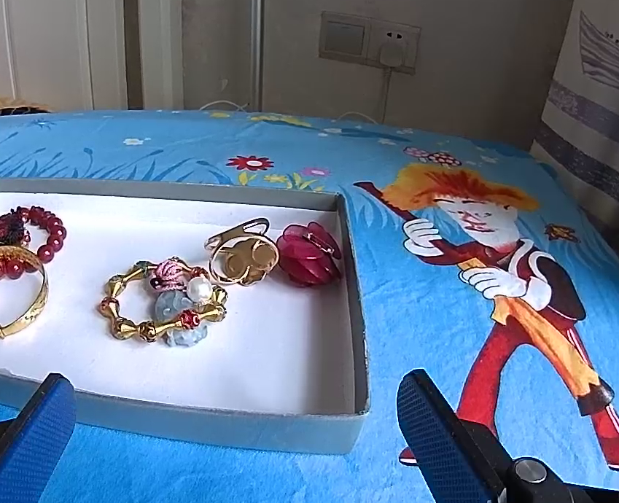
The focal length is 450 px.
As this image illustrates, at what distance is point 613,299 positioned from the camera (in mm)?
295

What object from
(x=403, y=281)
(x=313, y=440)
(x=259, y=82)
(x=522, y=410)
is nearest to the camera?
(x=313, y=440)

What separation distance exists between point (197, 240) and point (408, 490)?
0.656ft

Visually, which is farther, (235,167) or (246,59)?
(246,59)

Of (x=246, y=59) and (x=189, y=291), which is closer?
(x=189, y=291)

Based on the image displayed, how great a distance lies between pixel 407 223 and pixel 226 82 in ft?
2.035

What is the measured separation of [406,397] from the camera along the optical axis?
4.35 inches

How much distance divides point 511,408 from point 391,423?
0.069 meters

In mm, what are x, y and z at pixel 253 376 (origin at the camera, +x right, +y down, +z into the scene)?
(-26, 60, 208)

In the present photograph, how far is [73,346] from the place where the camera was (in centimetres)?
20.5

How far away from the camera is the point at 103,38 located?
2.511ft

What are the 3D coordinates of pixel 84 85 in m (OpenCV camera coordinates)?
(-0.467, -0.361, 0.828)

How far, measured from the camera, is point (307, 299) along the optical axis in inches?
10.07

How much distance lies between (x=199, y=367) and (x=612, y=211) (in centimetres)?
49.1

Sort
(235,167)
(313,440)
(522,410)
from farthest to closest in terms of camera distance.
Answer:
(235,167) > (522,410) > (313,440)

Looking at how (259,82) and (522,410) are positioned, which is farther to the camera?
(259,82)

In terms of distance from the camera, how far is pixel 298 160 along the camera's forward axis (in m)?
0.419

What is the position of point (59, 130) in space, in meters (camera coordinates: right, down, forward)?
(-0.271, -0.137, 0.429)

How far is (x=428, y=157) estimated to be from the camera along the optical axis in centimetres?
46.8

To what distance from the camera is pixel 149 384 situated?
196mm

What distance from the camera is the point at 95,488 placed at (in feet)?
0.490

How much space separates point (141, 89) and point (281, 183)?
588 mm

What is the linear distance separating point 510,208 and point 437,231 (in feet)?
0.362
